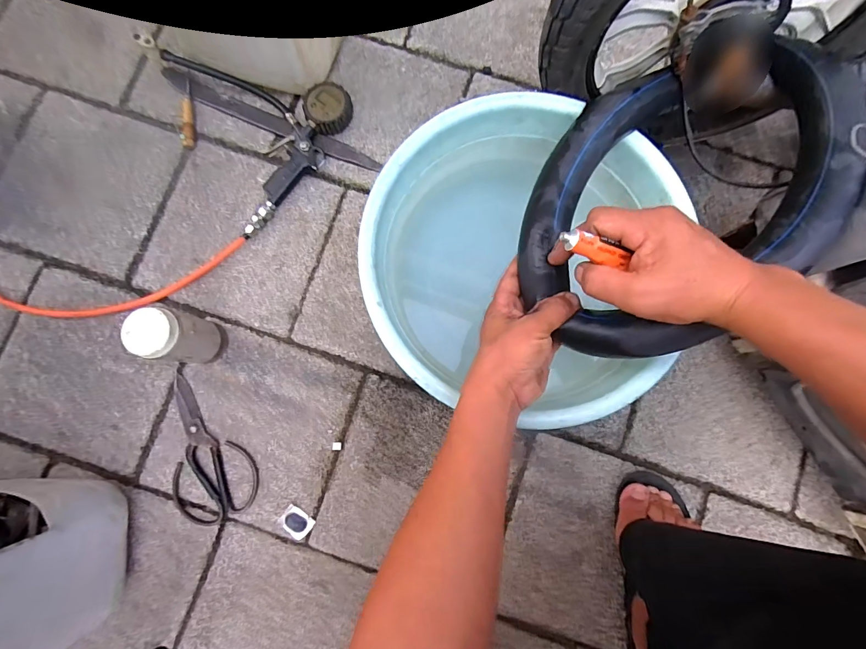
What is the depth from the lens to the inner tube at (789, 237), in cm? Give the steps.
Edge pixels: (531, 191), (865, 191)
Physical size parallel to the image plane ~ 33.7 cm
Size in pixels = 865 - 531 = 334 px
Focal length ~ 400 px
Distance = focal length * physical size / size in pixels = 400 * 33.7 / 334 = 40.4 cm
